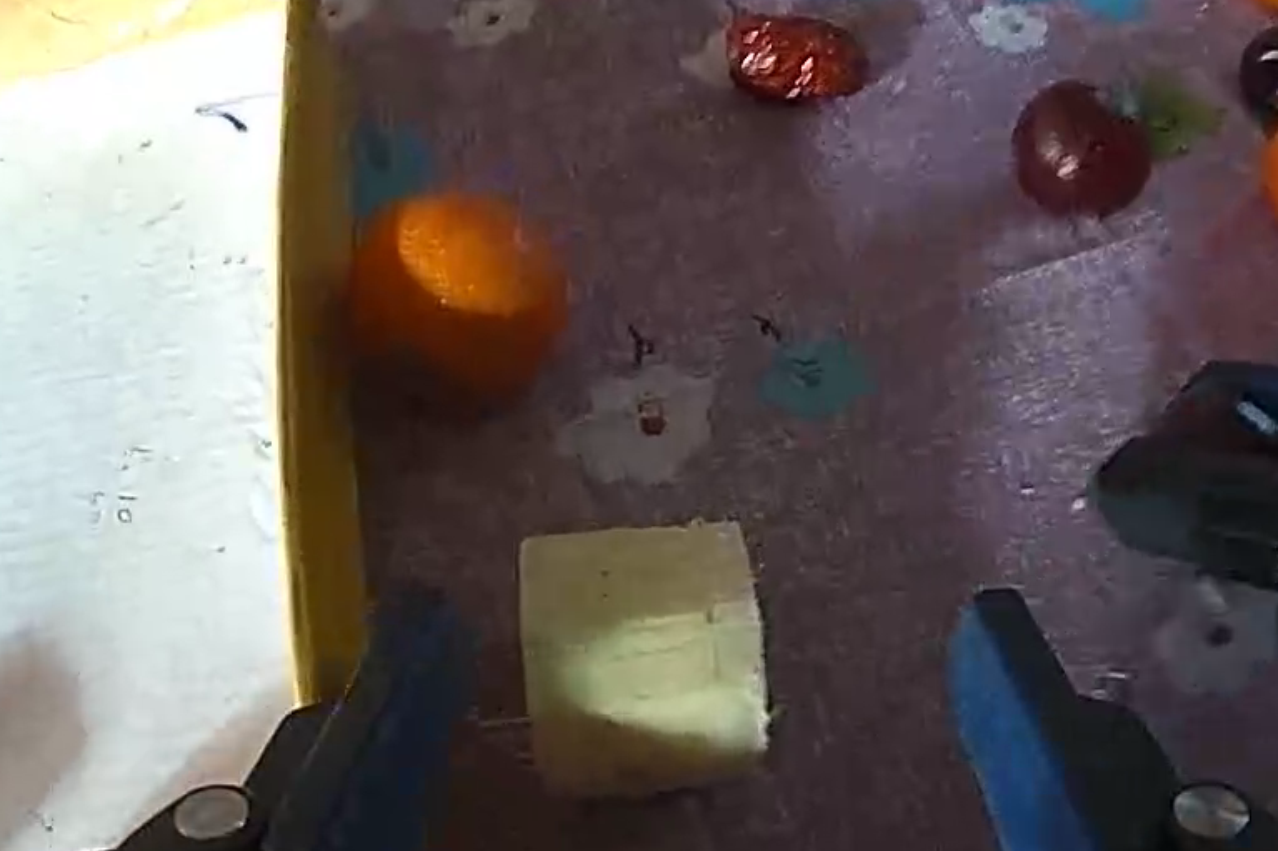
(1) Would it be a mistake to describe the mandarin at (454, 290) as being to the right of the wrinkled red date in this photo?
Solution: yes
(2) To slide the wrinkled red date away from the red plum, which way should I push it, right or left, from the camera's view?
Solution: left
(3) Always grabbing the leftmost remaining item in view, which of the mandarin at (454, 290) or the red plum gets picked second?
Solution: the red plum
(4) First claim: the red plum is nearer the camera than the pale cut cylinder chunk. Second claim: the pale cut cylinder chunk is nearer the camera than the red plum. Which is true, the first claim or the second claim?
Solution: the second claim
